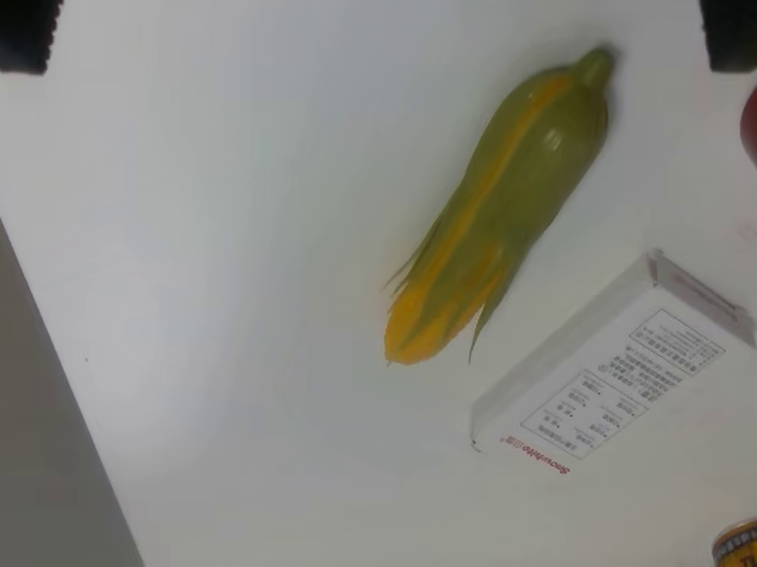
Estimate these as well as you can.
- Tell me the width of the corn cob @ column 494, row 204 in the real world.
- The corn cob @ column 494, row 204: about 5.4 centimetres.
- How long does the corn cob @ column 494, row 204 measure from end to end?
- It comes to about 21.6 centimetres.
